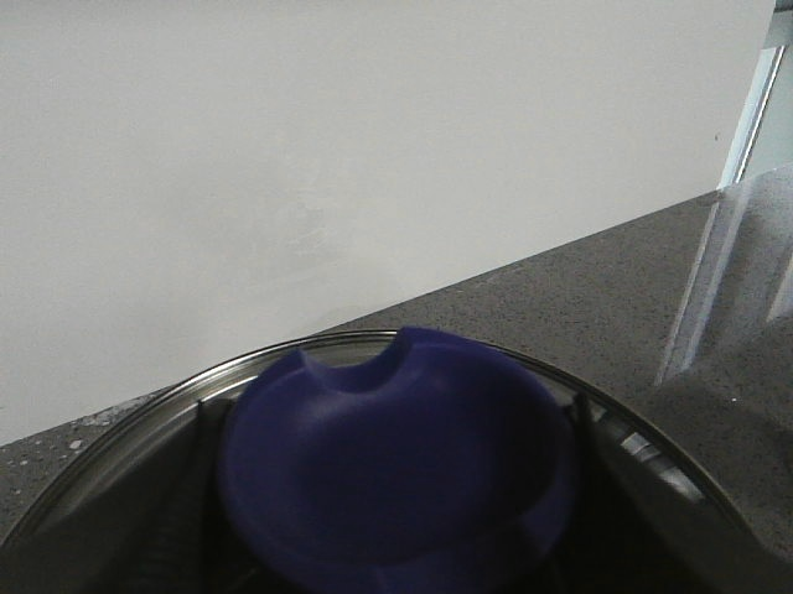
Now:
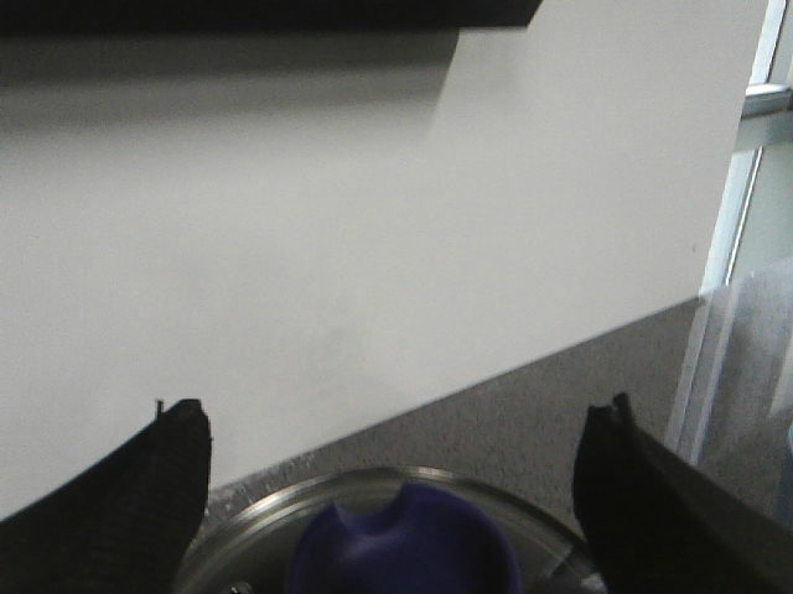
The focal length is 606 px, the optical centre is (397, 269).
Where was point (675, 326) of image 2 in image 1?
[691, 220]
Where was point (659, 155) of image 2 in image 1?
[691, 21]
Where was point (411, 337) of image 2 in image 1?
[405, 220]
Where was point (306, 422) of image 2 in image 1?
[287, 310]
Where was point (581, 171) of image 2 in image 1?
[603, 33]
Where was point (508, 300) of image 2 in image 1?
[513, 183]
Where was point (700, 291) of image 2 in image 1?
[719, 185]
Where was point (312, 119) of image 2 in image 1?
out of view
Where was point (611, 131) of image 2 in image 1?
out of view
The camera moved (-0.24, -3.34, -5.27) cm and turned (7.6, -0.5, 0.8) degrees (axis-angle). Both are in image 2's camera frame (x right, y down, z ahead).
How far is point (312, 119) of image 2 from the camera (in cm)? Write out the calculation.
In image 1: out of view, so can't triangulate
Estimated depth: about 39.9 cm
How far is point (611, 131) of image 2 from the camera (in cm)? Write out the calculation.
In image 1: out of view, so can't triangulate
Estimated depth: about 55.9 cm
